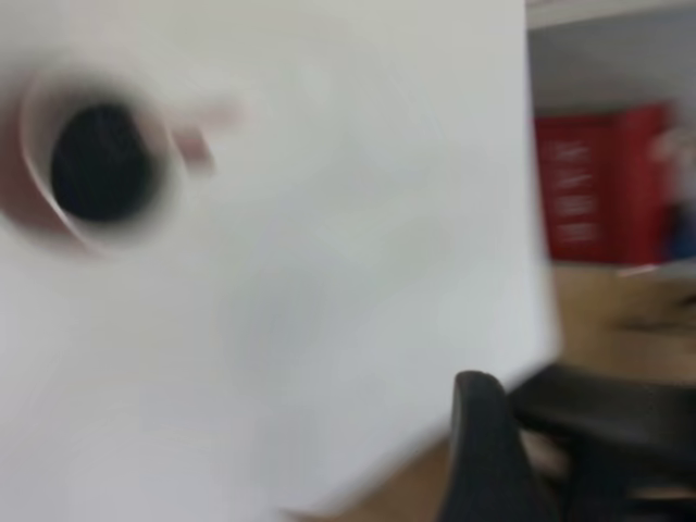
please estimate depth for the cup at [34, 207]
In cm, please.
~41.1 centimetres

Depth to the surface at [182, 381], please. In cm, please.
~49.0 centimetres

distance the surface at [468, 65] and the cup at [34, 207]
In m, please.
~0.452 metres

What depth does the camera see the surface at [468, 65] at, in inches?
~27.2 inches

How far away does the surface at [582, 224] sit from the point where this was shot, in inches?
~65.0 inches

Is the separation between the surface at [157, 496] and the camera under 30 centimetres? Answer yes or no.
No

